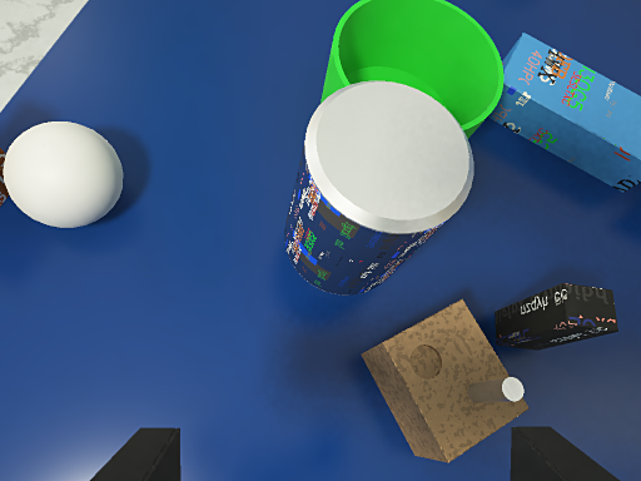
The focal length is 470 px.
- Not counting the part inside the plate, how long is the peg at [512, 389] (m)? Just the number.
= 0.033
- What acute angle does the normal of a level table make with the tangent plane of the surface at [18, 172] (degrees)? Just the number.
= 52
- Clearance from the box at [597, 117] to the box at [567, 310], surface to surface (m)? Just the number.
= 0.125
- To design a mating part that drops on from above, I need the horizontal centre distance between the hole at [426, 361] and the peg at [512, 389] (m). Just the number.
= 0.029
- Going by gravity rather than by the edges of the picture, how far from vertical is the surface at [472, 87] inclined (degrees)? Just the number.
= 2
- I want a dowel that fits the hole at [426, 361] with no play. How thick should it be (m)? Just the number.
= 0.016
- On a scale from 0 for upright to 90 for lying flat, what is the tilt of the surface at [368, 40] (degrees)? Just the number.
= 2
